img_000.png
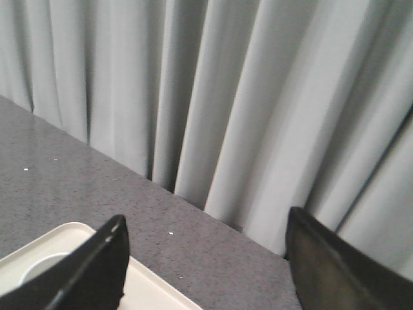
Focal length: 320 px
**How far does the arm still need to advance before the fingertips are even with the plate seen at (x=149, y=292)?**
Approximately 28.3 centimeters.

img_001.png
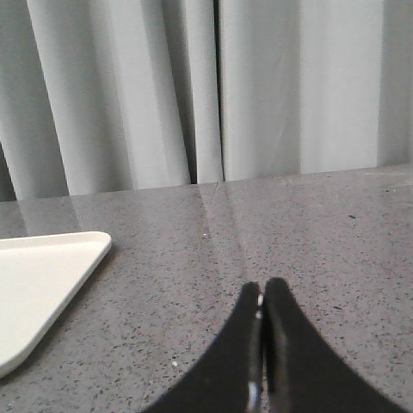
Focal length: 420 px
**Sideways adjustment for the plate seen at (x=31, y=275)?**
Left 21.8 centimeters.

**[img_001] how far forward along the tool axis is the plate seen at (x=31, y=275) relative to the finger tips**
Approximately 24.7 centimeters.

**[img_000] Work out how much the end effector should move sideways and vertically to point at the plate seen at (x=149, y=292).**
Left 8.9 centimeters; down 30.9 centimeters.

